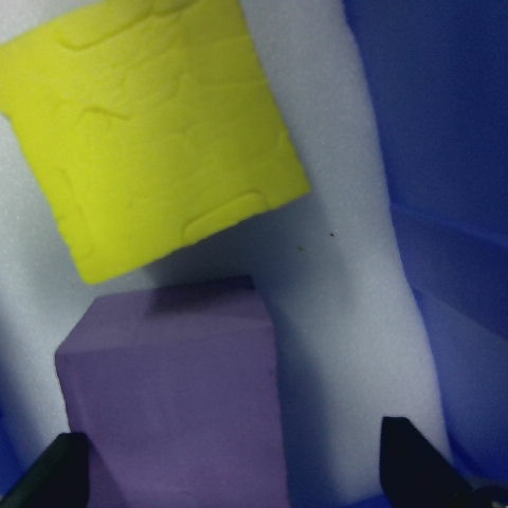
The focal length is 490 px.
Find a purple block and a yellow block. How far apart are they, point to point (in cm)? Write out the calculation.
Purple block: at (166, 370), depth: about 13.1 cm
Yellow block: at (138, 103), depth: about 11.2 cm
Offset across the image: about 6.6 cm
Depth offset = 13.1 - 11.2 = 1.9 cm
Straight-line distance = sqrt(offset across the image^2 + depth offset^2) = sqrt(6.6^2 + 1.9^2) = 6.9 cm
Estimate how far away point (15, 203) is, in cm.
17.7
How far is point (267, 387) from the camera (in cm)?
13.1
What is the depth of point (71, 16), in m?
0.11
